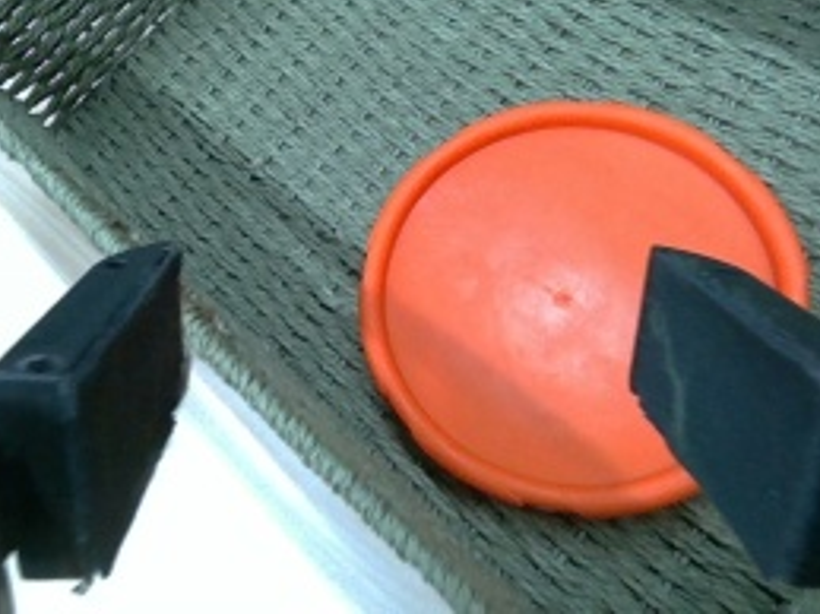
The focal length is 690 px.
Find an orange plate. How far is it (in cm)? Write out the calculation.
Position in the image: (527, 219)
Edge pixels: (464, 479), (672, 121)
Apparent span = sqrt((672 - 464)^2 + (479 - 121)^2) = 414 px
Physical span: about 15.1 cm
Depth = focal length * physical span / apparent span = 690 * 15.1 / 414 = 25.2 cm
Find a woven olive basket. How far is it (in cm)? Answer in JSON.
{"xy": [216, 58], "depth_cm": 36.4}
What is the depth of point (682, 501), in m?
0.223
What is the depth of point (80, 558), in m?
0.069
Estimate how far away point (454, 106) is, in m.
0.311
